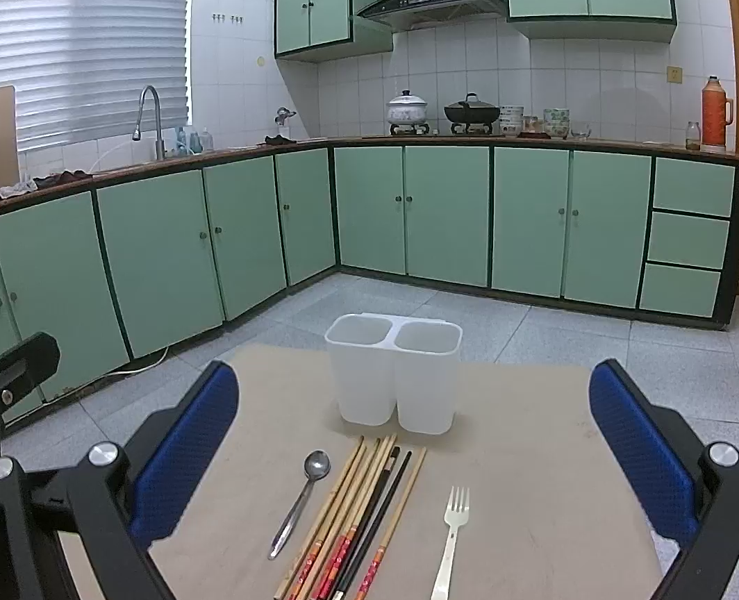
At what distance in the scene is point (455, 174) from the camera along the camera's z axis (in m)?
1.908

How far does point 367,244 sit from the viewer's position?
2.359m

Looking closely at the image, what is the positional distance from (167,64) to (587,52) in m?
2.245

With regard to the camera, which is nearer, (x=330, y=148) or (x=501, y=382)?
(x=501, y=382)

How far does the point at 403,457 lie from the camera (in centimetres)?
46.0

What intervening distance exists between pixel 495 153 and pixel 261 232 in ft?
3.749

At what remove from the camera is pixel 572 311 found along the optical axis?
5.972 feet

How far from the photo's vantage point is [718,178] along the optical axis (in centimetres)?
121.8

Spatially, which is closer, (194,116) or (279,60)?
(194,116)

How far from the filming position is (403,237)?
220.4 cm

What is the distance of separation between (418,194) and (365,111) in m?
0.967

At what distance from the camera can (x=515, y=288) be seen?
6.394 feet

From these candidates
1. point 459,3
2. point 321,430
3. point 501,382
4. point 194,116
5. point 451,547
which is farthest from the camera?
point 194,116

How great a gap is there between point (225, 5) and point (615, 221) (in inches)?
94.93

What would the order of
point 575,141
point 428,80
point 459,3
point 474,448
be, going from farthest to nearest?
point 428,80, point 459,3, point 575,141, point 474,448

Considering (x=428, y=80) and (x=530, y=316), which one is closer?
(x=530, y=316)

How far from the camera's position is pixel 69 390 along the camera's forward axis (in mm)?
1301

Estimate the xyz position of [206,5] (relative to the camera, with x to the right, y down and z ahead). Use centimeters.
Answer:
(-99.1, -162.2, 187.9)

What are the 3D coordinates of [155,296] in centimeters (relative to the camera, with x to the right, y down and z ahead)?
(-86.1, 0.6, 156.0)

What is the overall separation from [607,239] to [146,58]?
2.397m

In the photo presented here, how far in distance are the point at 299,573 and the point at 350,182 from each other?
7.012 feet

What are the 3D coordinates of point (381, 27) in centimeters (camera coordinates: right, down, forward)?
(3.9, -162.0, 218.0)

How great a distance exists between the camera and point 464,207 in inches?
76.65
